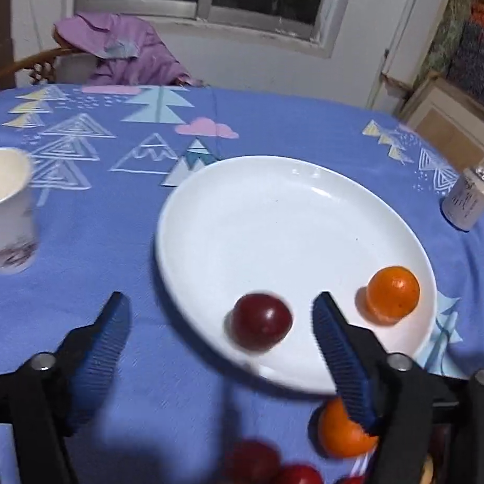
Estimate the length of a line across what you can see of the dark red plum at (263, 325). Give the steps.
Actual size ~ 3.8 cm
Edge pixels: (235, 303), (281, 340)
Size in pixels = sqrt((281 - 235)**2 + (340 - 303)**2) = 59 px
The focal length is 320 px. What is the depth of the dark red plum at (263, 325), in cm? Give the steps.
Distance from the camera = focal length * actual size / size in pixels = 320 * 3.8 / 59 = 20.6 cm
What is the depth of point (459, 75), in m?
1.167
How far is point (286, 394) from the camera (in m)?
0.198
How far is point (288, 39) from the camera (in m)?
1.238
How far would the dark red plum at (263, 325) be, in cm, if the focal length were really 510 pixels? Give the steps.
Distance from the camera = focal length * actual size / size in pixels = 510 * 3.8 / 59 = 32.8 cm
